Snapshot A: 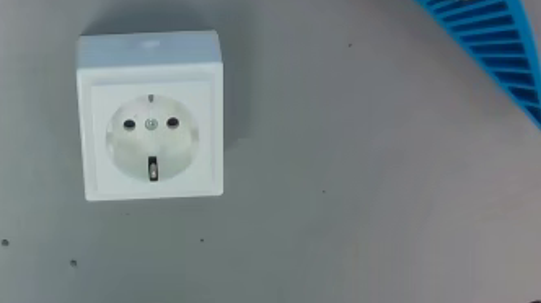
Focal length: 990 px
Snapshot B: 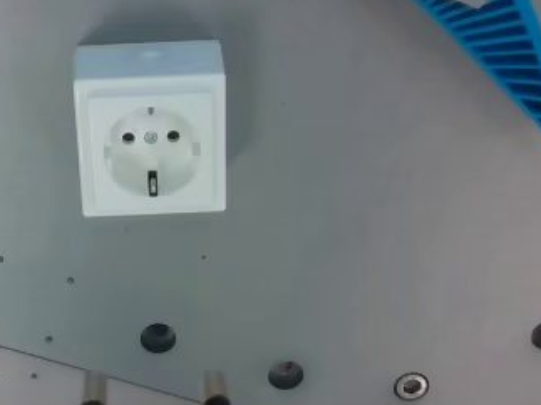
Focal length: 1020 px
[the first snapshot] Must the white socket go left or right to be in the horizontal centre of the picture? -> right
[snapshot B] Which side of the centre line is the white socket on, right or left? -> left
